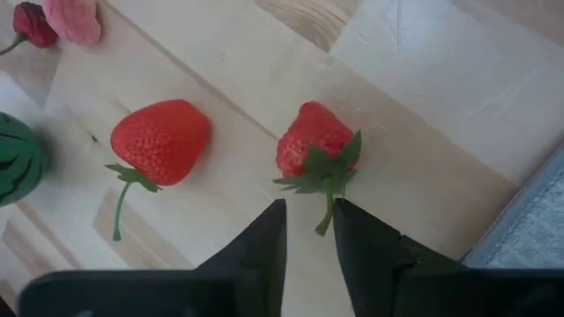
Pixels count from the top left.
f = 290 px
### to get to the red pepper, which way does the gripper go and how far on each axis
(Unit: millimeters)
159mm to the left, then 69mm up, then 89mm forward.

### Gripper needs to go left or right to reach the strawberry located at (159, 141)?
Left.

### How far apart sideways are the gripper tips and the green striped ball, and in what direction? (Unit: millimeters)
166mm to the left.

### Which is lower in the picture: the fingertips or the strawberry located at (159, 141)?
The fingertips.

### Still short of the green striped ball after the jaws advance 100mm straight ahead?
No.

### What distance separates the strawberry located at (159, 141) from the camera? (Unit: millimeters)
127mm.

